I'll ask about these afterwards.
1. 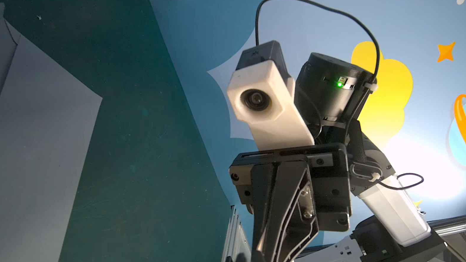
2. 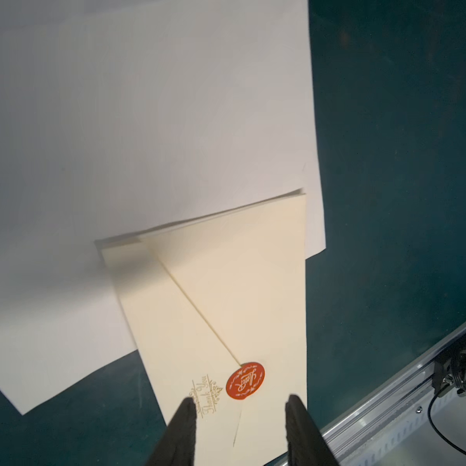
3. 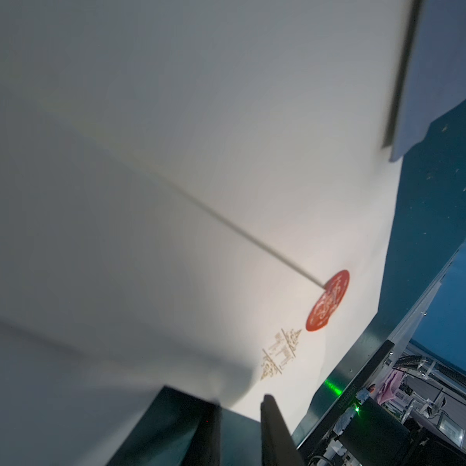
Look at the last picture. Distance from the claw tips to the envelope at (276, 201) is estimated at 2.8 in.
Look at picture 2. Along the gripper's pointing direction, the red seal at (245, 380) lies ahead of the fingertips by 2.6 in.
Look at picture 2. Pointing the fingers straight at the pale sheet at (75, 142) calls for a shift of 2.5 in to the left and 3.1 in up.
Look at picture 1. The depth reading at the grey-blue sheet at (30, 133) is 7.4 in.
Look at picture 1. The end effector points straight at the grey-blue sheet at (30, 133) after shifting 8.2 in to the left and 0.4 in up.
